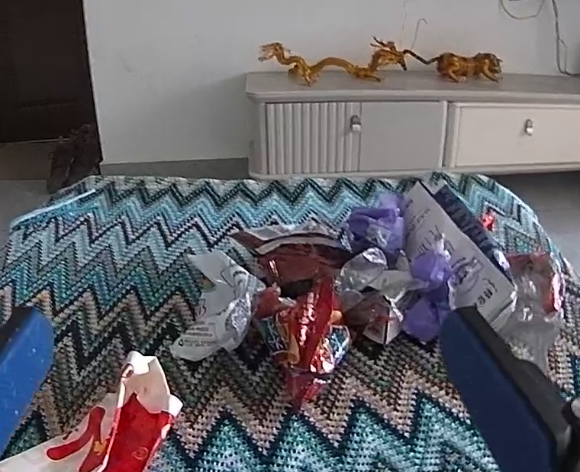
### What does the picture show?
Crumpled wrappers and packaging lie on a zigzag-patterned cloth between two gripper fingers, with a low cabinet holding golden animal figurines behind.

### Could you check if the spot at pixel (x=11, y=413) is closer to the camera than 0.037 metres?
No.

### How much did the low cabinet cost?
I can't tell its price from the photo.

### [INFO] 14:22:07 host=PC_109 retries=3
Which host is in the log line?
PC_109

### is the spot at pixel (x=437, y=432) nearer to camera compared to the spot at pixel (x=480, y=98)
Yes.

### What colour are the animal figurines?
They are golden.

